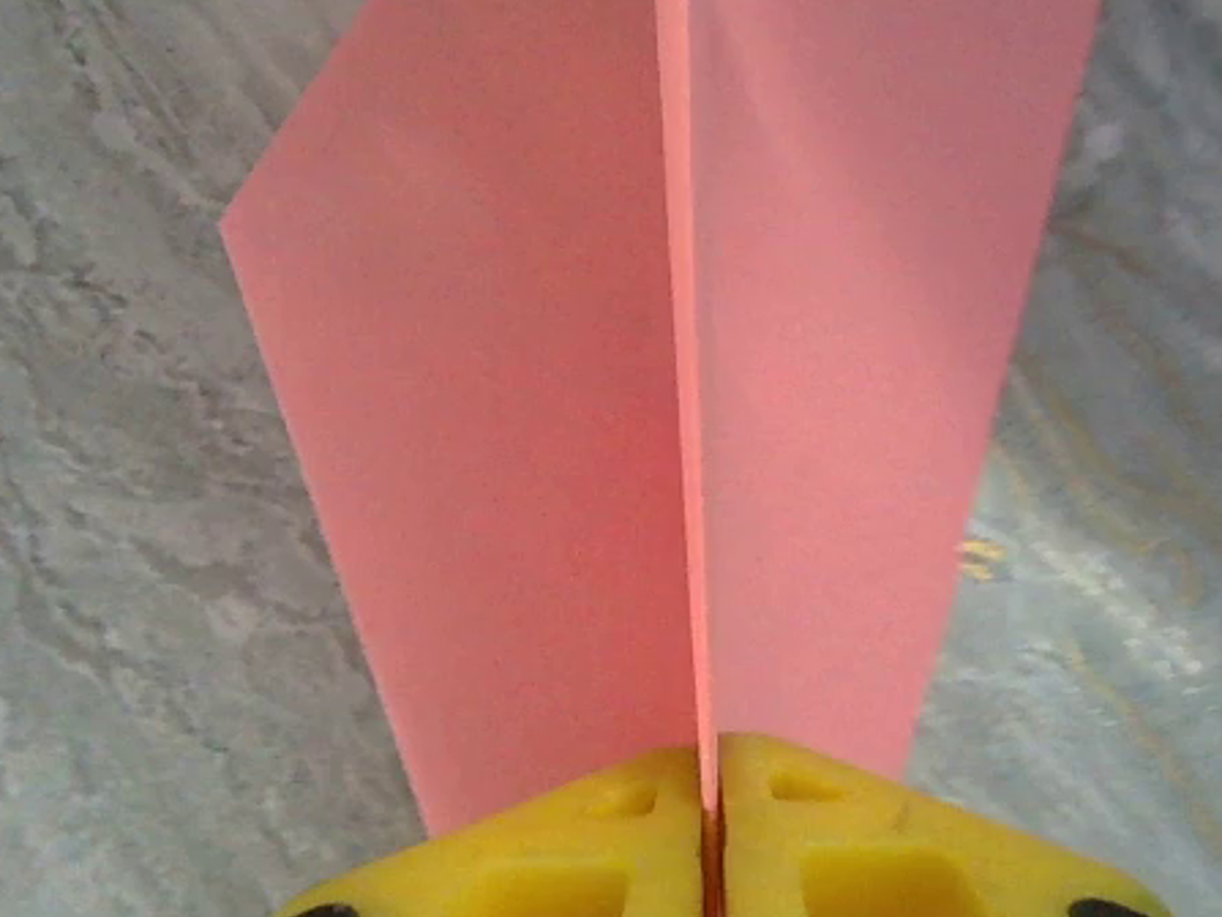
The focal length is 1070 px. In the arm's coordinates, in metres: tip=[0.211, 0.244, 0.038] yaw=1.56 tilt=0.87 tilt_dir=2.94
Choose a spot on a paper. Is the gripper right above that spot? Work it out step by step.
Paper: pixel (636, 339)
Going straight down, the gripper lands at: (670, 804)
Gap right in the image ~ -0.005 m
Gap up in the image ~ 0.053 m
Image right, in the arm's axes = (cos(yaw), sin(yaw)) = (cos(1.56), sin(1.56)) = (0.011, 1.000)
Image up, in the arm's axes = (-sin(yaw), cos(yaw)) = (-1.000, 0.011)
Move = gap right * image right + gap up * image up = -0.005 * (0.011, 1.000) + 0.053 * (-1.000, 0.011) = (-0.053, -0.004) m
Target = tip + move = (0.211, 0.244) + (-0.053, -0.004) = (0.158, 0.240) m
Distance to move = sqrt((-0.053)**2 + (-0.004)**2) = 0.053 m
Lined up (within 0.02 m)? 0.053 >= 0.02, so no
